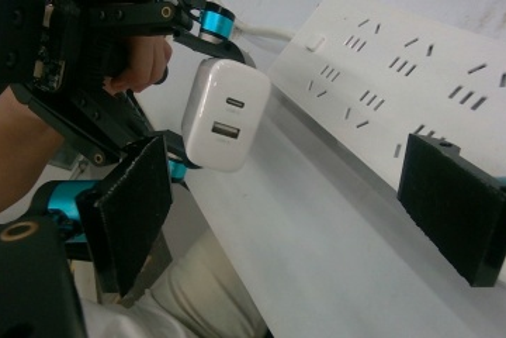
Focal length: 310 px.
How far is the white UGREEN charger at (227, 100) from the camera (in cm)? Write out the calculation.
Physical size ≈ 4.7 cm
Edges: (206, 166), (240, 63)
Apparent size = √((240 − 206)² + (166 − 63)²) = 108 px
Distance from the camera = focal length × physical size ÷ apparent size = 310 × 4.7 ÷ 108 = 13.5 cm
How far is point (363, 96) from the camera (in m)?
0.19
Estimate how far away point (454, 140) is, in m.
0.14
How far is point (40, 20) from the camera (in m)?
0.15
